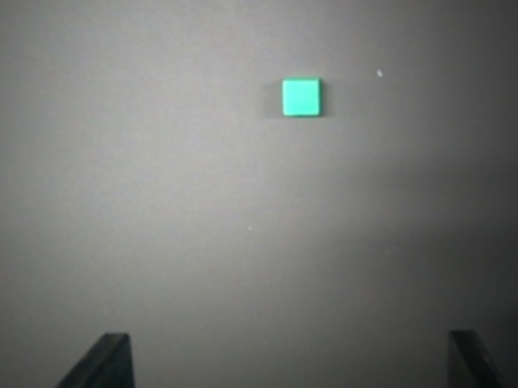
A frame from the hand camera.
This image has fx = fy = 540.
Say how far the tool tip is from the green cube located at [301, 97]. 40.7 cm.
